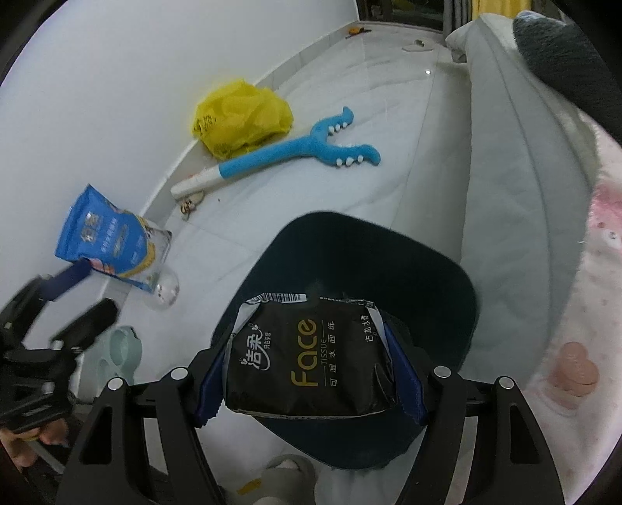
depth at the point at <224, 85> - 68.6 centimeters
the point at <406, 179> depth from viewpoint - 57.1 centimeters
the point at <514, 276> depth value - 12.8 centimeters
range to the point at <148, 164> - 59.4 centimeters
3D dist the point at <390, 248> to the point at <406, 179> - 42.2 centimeters
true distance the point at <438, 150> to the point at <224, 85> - 79.4 centimeters
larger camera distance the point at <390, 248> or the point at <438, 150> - The point at <438, 150>
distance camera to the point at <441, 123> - 62.3 centimeters
